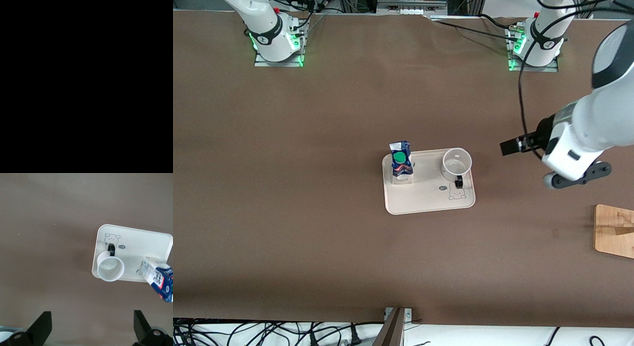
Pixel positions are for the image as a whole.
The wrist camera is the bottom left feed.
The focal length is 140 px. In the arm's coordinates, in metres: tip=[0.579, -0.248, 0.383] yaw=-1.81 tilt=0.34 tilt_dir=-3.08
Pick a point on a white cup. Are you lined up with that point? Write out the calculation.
White cup: pixel (110, 269)
Spot straight below the gripper: (88, 236)
Error right in the picture ~ 0.084 m
Error up in the picture ~ -0.140 m
Picture right, in the arm's axes = (cos(yaw), sin(yaw)) = (cos(-1.81), sin(-1.81)) = (-0.237, -0.972)
Picture up, in the arm's axes = (-sin(yaw), cos(yaw)) = (0.972, -0.237)
Move = error right * picture right + error up * picture up = 0.084 * (-0.237, -0.972) + (-0.140) * (0.972, -0.237) = (-0.156, -0.048) m
Target = tip + move = (0.579, -0.248) + (-0.156, -0.048) = (0.423, -0.296) m
Length of the move = sqrt((-0.156)**2 + (-0.048)**2) = 0.163 m
Lined up (within 0.02 m)? 0.163 >= 0.02, so no
